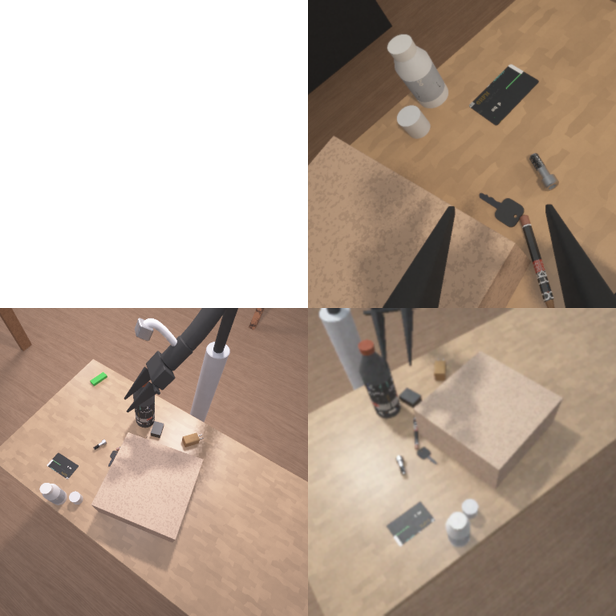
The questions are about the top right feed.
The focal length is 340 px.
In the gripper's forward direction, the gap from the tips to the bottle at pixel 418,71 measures 10.6 in.
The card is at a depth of 17.7 in.
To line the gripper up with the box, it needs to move 3.9 in to the left.
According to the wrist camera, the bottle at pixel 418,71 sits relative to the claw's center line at 1.5 in up.
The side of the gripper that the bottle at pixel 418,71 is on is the left.
